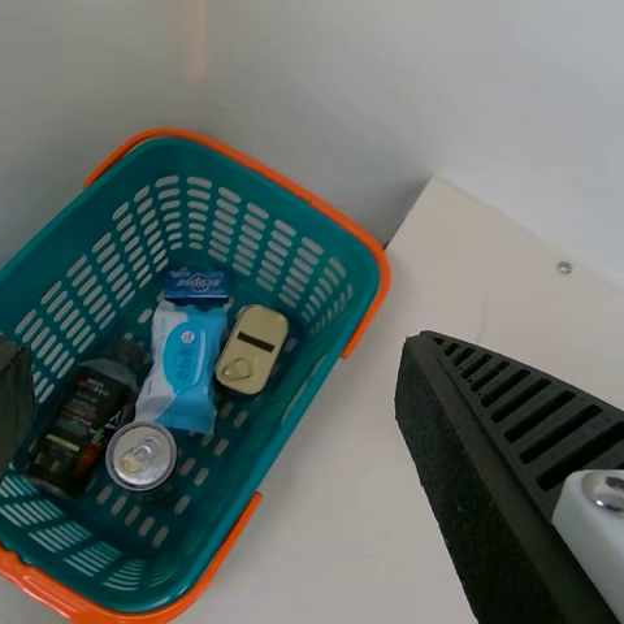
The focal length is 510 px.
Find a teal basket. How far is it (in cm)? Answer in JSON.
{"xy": [268, 455], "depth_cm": 36.1}
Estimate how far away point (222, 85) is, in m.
0.635
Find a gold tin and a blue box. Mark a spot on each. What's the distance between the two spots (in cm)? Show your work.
Gold tin: at (252, 347), depth ≈ 55.5 cm
Blue box: at (195, 285), depth ≈ 60.7 cm
Difference across the image ≈ 9.8 cm
Depth difference = 60.7 - 55.5 = 5.2 cm
Total distance = √(difference across the image² + depth difference²) = √(9.8² + 5.2²) = 11.1 cm
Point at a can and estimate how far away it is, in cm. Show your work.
Location: (141, 456)
Edge pixels: (104, 456), (176, 456)
Size in pixels = 176 - 104 = 72 px
Physical size ≈ 5.6 cm
Distance = focal length · physical size / size in pixels = 510 · 5.6 / 72 = 39.7 cm
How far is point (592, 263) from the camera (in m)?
0.534
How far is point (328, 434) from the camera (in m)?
0.437
